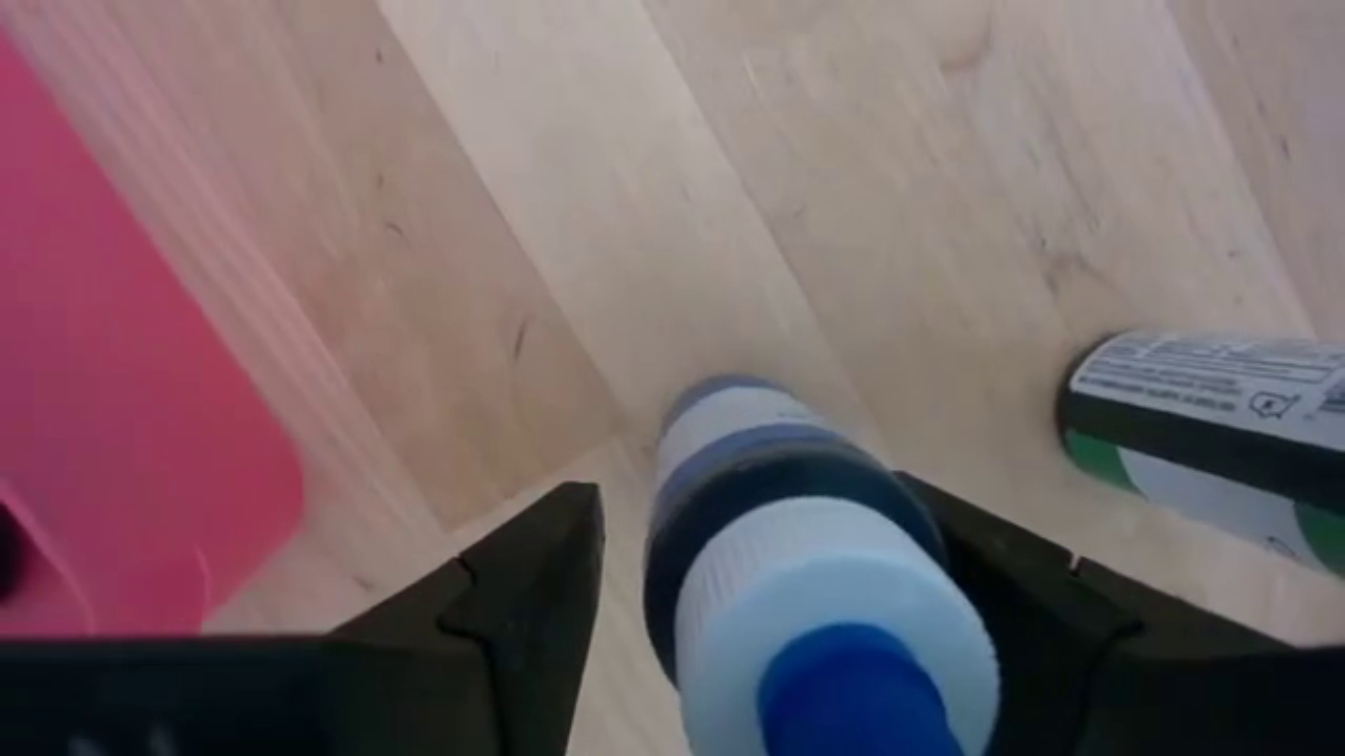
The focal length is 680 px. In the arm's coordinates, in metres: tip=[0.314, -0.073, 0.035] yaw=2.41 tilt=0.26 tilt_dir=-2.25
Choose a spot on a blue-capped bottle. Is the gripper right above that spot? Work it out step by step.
Blue-capped bottle: at (810, 589)
Going straight down, the gripper lands at: (741, 495)
Error right in the image: about 0.001 m
Error up in the image: about 0.006 m, after correcting for the viewing angle (in raw pixels, the point is below the landing spot)
Image right, in the arm's axes = (cos(yaw), sin(yaw)) = (cos(2.41), sin(2.41)) = (-0.744, 0.668)
Image up, in the arm's axes = (-sin(yaw), cos(yaw)) = (-0.668, -0.744)
Move = error right * image right + error up * image up = 0.001 * (-0.744, 0.668) + 0.006 * (-0.668, -0.744) = (-0.005, -0.004) m
New position = tip + move = (0.314, -0.073) + (-0.005, -0.004) = (0.309, -0.077) m
Length of the move = sqrt((-0.005)^2 + (-0.004)^2) = 0.006 m
Lined up (within 0.02 m)? 0.006 < 0.02, so yes
